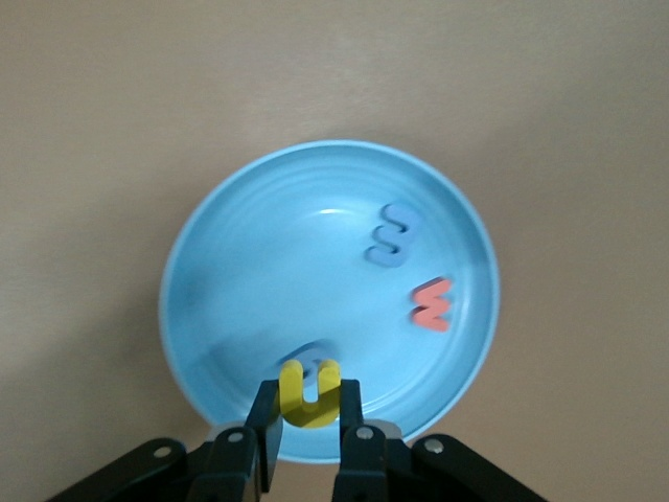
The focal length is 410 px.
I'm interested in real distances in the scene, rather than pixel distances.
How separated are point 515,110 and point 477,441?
23.4cm

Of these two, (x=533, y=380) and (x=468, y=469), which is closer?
(x=468, y=469)

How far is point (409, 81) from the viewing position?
23.8 centimetres

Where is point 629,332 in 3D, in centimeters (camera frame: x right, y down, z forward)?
(21.7, 5.9, 29.7)

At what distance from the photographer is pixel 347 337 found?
0.851 feet

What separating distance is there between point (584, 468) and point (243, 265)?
310 mm

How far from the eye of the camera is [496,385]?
0.289 meters

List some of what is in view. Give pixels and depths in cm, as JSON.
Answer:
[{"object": "blue plate", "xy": [235, 294], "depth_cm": 24.2}, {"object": "yellow letter", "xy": [310, 415], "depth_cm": 14.6}]

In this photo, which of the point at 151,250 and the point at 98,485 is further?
the point at 151,250

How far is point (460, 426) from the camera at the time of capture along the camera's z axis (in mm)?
292

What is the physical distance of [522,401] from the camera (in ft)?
0.969

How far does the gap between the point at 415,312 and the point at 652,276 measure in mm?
181

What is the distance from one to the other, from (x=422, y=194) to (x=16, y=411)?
27.9 centimetres

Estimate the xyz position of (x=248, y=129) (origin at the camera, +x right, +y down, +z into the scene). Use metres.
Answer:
(-0.051, -0.071, 0.231)

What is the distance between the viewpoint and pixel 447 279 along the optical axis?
257mm

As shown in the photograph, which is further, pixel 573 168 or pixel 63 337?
pixel 573 168

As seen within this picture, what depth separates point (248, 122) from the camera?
23.0cm

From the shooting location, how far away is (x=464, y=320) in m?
0.260
